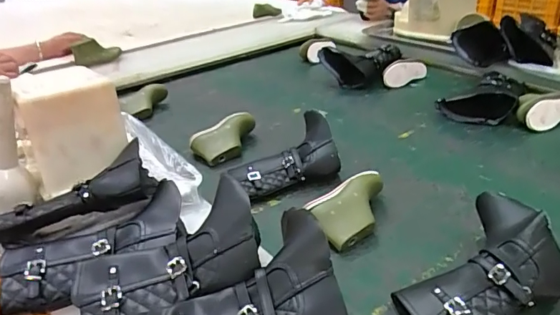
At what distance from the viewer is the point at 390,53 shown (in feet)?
4.132

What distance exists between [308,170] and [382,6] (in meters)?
1.143

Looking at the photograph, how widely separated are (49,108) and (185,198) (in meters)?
0.221

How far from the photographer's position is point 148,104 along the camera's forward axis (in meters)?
1.121

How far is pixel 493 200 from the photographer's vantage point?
0.611 meters

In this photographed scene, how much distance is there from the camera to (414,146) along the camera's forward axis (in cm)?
91.4

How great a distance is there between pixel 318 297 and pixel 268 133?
0.592 metres

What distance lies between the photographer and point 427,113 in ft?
3.407

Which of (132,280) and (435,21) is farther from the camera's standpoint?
(435,21)

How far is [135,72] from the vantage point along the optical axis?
127.6 centimetres

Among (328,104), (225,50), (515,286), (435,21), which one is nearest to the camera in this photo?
(515,286)

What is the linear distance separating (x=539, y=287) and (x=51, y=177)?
0.670 meters

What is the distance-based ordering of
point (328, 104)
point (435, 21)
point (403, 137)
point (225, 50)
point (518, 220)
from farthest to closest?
point (225, 50)
point (435, 21)
point (328, 104)
point (403, 137)
point (518, 220)

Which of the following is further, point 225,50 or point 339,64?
point 225,50

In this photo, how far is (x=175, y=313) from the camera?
43.5 cm

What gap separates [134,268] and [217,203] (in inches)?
4.50

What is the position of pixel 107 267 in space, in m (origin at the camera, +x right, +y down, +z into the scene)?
(-0.188, 0.120, 0.489)

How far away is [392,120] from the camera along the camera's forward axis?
1.003 meters

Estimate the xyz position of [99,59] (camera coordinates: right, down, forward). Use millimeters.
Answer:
(-497, -268, 1233)

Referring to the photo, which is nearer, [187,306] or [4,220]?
[187,306]

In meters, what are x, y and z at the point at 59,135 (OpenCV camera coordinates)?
(-0.312, -0.031, 0.636)

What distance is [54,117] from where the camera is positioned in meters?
0.613

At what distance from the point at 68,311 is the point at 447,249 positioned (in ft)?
1.619
